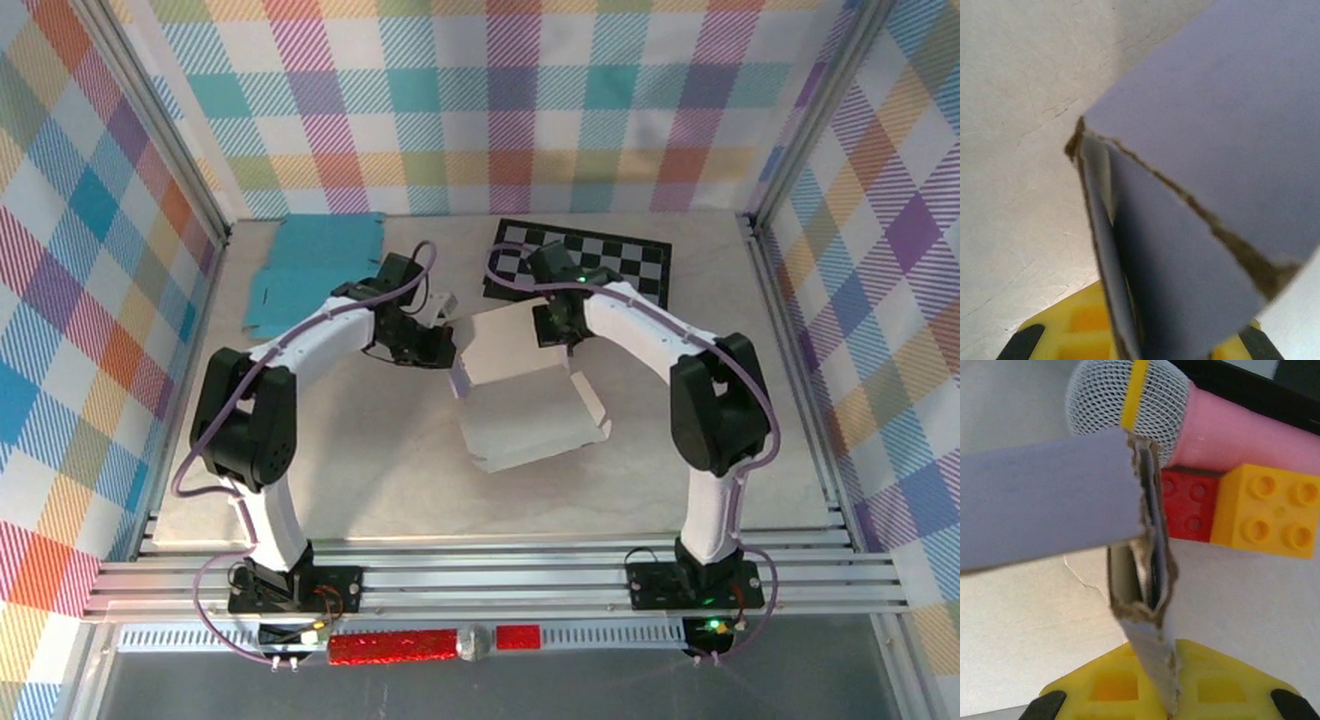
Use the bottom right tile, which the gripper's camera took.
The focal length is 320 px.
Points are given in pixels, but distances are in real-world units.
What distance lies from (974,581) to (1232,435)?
148 millimetres

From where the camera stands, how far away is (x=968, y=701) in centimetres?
17.8

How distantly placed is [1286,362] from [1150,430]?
0.065 meters

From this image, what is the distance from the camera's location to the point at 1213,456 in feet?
0.454

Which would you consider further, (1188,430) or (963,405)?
(963,405)

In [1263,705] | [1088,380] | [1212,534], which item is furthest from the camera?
[1212,534]

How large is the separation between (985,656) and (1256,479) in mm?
162

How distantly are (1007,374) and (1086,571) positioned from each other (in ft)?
0.362

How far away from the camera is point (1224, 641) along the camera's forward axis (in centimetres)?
17.5

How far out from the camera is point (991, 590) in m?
0.175

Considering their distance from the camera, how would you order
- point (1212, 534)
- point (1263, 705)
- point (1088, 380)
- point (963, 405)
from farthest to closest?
point (963, 405) → point (1212, 534) → point (1088, 380) → point (1263, 705)

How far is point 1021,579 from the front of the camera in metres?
0.175

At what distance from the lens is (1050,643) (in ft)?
0.578

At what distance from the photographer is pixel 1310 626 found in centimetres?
17.4

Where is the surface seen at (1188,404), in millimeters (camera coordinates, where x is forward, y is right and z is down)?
(127, 20, -54)

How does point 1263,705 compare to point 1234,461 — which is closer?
point 1263,705

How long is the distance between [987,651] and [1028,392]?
0.138 metres

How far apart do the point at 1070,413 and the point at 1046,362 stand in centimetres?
5.9

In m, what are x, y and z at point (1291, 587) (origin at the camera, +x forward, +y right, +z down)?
(0.173, 0.084, 0.026)

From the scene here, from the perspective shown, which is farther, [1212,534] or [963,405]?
[963,405]

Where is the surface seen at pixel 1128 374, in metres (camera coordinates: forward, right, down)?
(0.120, -0.004, -0.062)

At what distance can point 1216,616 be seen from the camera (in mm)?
174

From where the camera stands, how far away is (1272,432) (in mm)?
136
